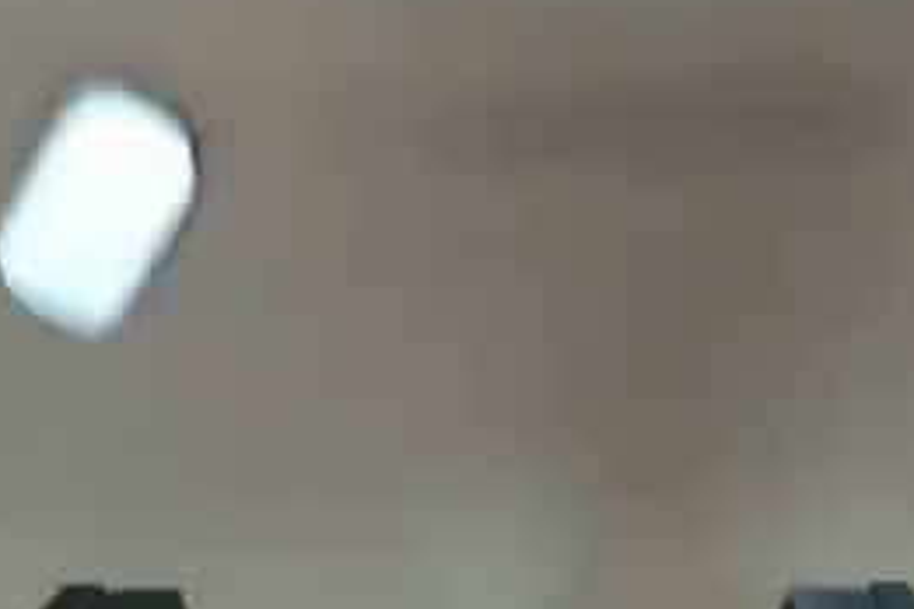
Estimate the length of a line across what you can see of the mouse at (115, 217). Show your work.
Physical span ≈ 6.7 cm
Edges: (25, 168), (169, 247)
Apparent span = sqrt((169 - 25)^2 + (247 - 168)^2) = 164 px
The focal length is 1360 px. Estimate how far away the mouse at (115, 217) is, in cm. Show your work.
Distance from the camera = focal length * physical span / apparent span = 1360 * 6.7 / 164 = 55.6 cm
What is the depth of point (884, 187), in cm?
56.9
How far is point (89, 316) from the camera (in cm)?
57.7
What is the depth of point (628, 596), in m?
0.670
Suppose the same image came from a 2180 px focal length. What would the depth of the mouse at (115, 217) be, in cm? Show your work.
Distance from the camera = focal length * physical span / apparent span = 2180 * 6.7 / 164 = 89.1 cm
